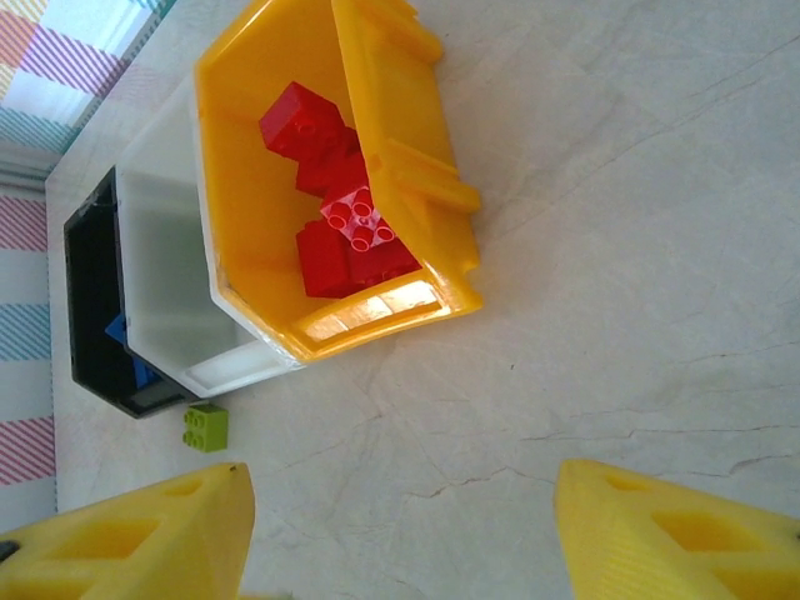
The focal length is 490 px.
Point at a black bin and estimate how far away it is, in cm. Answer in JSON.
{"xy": [89, 313], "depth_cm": 42.1}
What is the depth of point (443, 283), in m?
0.208
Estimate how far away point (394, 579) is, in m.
0.276
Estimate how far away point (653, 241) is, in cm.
19.5
